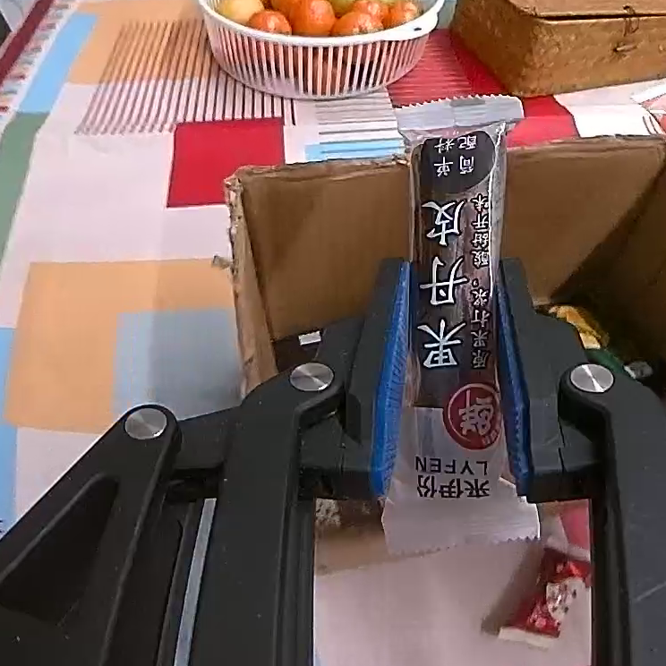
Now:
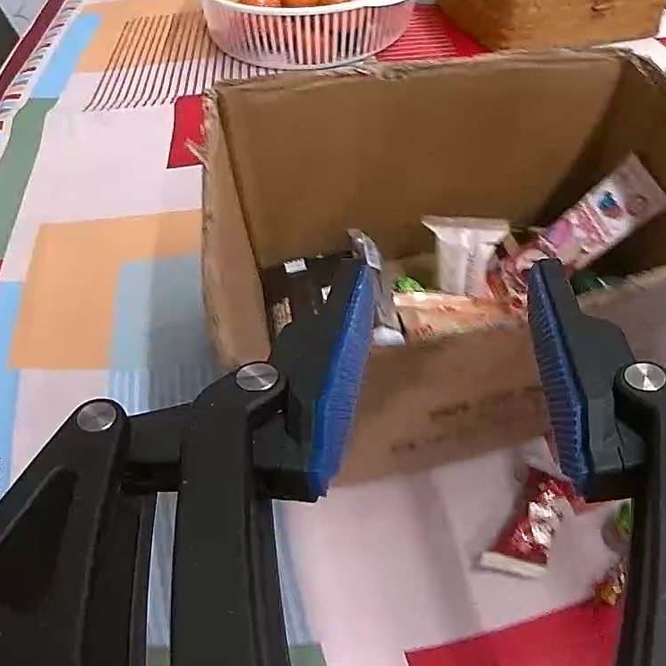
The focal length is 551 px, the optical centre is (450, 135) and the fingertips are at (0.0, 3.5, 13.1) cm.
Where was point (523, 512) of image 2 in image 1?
[540, 592]
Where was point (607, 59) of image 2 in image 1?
[653, 147]
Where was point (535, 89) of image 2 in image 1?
[575, 171]
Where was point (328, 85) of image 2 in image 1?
[357, 176]
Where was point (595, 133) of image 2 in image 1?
[628, 212]
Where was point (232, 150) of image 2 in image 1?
[253, 233]
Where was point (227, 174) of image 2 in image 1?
[248, 256]
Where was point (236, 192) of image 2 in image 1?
[255, 270]
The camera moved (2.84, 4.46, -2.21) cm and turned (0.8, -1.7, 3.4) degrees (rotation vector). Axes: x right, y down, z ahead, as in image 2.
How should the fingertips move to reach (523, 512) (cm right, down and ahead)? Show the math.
Same point in image 1: (540, 592)
Lens distortion: too large to triangulate
Depth by eye: about 22.0 cm
Right of the camera: about 3.5 cm
Down from the camera: about 18.3 cm
From the fingertips = (right, down, depth) - fingertips = (3.5, 18.3, 22.0) - (0.0, 3.5, 13.1) = (3.5, 14.8, 8.9) cm
Would closing now pinch that exact spot? no
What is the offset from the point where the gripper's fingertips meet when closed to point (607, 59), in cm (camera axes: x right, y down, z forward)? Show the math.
Same point in image 1: (653, 147)
Lens distortion: small
With the camera's turn undone = (653, 147) rotated by (-0.8, 1.7, -3.4) degrees = (672, 142)
Parallax in y = 142 - 59 = 83 px
Pixels from centre = 142 - 135 = 7 px
Depth = (focal length * move down - pixels from centre * move ahead) / parallax = (551 * 4.46 - 7 * (-2.21)) / 83 = (2457.46 - (-15.47)) / 83 = 2472.93 / 83 = 29.8 cm
Right of the camera: about 8.8 cm
Down from the camera: about -4.3 cm
From the fingertips = (right, down, depth) - fingertips = (8.8, -4.3, 29.8) - (0.0, 3.5, 13.1) = (8.8, -7.8, 16.7) cm
Would closing now pinch that exact spot? no
